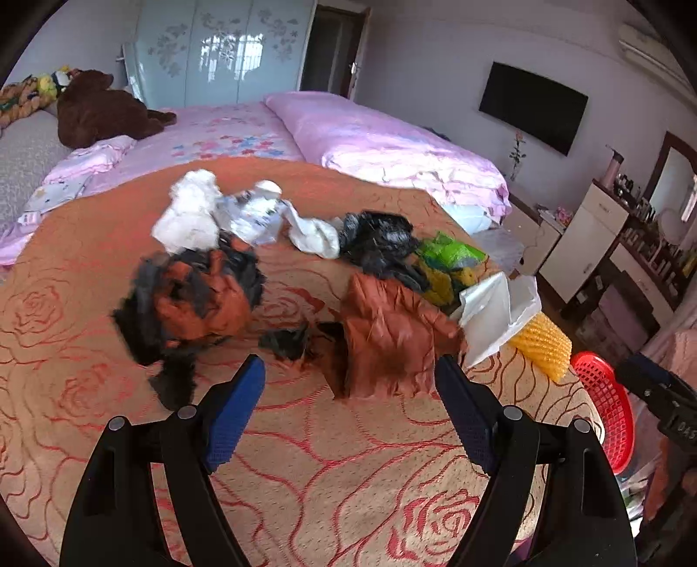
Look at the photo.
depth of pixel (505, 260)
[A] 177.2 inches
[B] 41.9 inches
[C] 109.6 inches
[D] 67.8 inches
B
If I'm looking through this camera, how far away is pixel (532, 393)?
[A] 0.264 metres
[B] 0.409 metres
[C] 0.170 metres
C
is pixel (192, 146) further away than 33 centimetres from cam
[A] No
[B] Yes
B
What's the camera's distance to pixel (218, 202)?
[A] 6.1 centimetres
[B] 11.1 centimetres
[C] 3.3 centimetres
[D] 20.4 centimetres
D
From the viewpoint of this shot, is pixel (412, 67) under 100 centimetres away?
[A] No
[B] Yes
A
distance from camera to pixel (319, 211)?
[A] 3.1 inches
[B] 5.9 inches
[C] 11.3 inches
C
